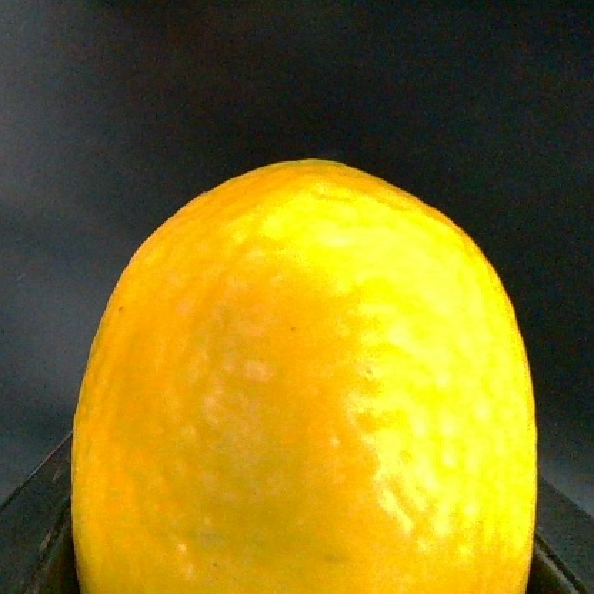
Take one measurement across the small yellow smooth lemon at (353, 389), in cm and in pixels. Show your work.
True size ≈ 5.7 cm
Edges: (82, 389), (531, 389)
Size in pixels = 531 − 82 = 449 px
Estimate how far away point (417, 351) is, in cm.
6.3
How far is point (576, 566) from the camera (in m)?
0.07
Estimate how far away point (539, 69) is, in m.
0.19
